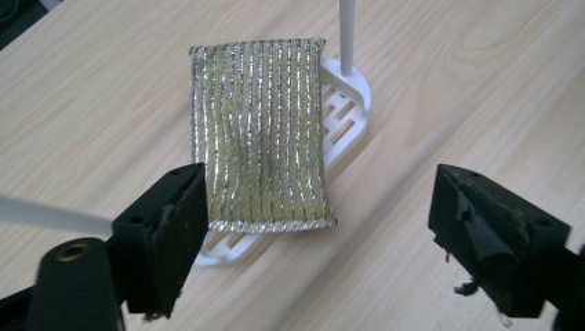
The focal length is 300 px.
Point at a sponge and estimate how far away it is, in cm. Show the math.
Position in the image: (260, 130)
Edges: (254, 42), (267, 232)
Apparent size = √((267 − 254)² + (232 − 42)²) = 190 px
Actual size ≈ 12.9 cm
Distance from the camera = focal length × actual size / apparent size = 300 × 12.9 / 190 = 20.4 cm
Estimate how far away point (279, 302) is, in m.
0.19
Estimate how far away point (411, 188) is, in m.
0.20
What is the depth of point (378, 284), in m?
0.18
